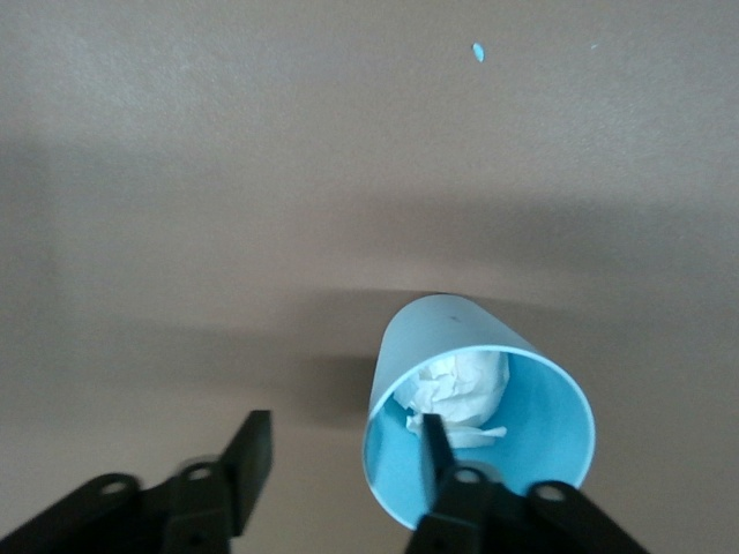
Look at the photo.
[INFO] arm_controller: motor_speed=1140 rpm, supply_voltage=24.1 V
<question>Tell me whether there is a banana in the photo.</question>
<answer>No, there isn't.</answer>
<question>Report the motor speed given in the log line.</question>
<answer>The motor speed in the log line is 1140 rpm.</answer>
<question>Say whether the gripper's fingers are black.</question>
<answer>Yes, the gripper's fingers are black.</answer>
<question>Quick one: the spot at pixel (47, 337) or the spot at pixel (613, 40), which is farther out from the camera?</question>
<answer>The spot at pixel (47, 337).</answer>
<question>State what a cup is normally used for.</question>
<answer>A cup is normally used for holding drinks.</answer>
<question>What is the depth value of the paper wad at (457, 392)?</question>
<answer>192 mm.</answer>
